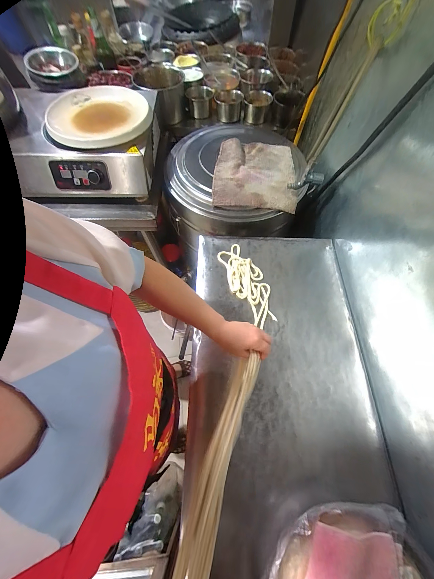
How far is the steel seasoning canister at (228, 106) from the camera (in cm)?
92.4
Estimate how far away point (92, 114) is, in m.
0.653
